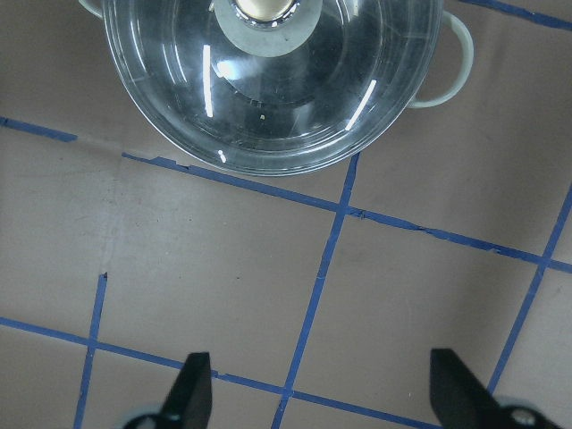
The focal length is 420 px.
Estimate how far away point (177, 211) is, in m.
0.465
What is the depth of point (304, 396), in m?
0.508
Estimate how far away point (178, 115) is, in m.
0.327
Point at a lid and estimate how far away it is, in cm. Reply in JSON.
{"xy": [268, 98], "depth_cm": 40.0}
